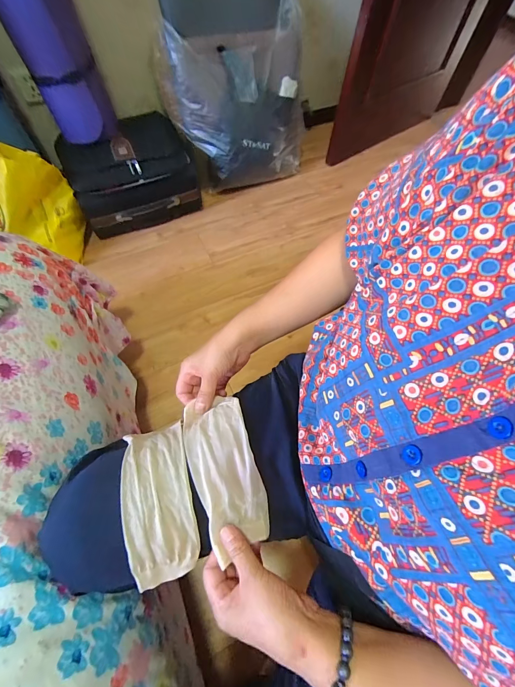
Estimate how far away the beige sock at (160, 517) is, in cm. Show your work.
Edge pixels: (145, 433), (169, 582)
True span ≈ 16.6 cm
Apparent span = √((169 - 145)² + (582 - 433)²) = 151 px
Focal length ≈ 300 px
Depth = focal length × true span / apparent span = 300 × 16.6 / 151 = 33.0 cm
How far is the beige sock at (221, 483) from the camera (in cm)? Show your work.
Edge pixels: (184, 408), (228, 565)
True span ≈ 19.0 cm
Apparent span = √((228 - 184)² + (565 - 408)²) = 163 px
Depth = focal length × true span / apparent span = 300 × 19.0 / 163 = 35.0 cm
